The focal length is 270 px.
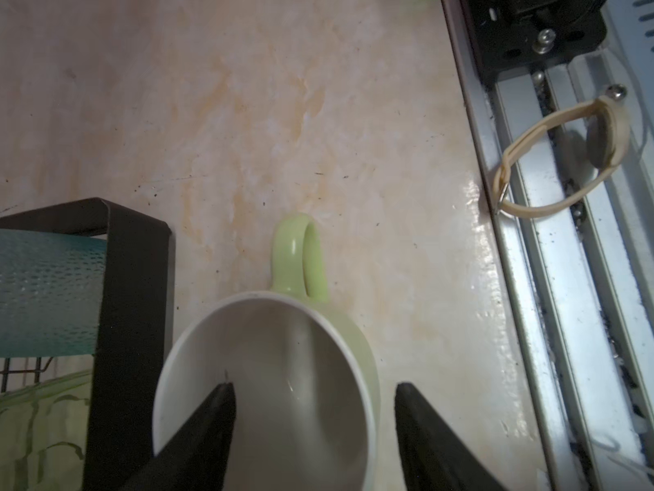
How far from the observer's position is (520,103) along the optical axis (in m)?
0.192

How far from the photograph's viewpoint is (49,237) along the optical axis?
0.491ft

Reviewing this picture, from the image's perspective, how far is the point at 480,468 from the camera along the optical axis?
63mm

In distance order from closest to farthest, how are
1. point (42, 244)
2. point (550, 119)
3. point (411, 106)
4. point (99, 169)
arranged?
point (42, 244), point (550, 119), point (411, 106), point (99, 169)

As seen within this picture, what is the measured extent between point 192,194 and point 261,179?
6.8cm

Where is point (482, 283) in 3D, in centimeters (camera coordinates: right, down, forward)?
(9.8, 2.2, 17.9)

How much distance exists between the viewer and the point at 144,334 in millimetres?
178

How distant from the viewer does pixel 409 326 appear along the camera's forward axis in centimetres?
18.4

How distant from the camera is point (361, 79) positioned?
0.730ft

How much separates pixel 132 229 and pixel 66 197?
0.178 metres

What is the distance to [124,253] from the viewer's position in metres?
0.171

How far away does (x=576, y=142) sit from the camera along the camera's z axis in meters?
0.181

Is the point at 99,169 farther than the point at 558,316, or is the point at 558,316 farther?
the point at 99,169

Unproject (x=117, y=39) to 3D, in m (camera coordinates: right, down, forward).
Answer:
(-0.238, -0.219, 0.300)

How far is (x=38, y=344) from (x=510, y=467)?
27.1cm

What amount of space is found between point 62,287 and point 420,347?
0.211 m

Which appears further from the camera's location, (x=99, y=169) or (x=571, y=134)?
(x=99, y=169)

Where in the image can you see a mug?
(276, 373)
